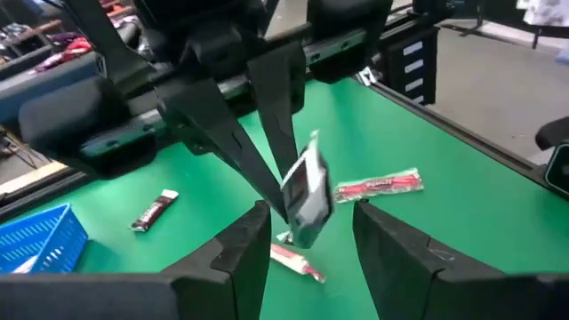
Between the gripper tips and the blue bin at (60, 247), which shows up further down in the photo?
the blue bin at (60, 247)
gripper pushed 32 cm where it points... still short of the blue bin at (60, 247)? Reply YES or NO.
NO
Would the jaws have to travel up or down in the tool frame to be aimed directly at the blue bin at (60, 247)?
down
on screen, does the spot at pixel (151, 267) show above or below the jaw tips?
below
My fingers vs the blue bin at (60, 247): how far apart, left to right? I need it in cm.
left 27.5 cm
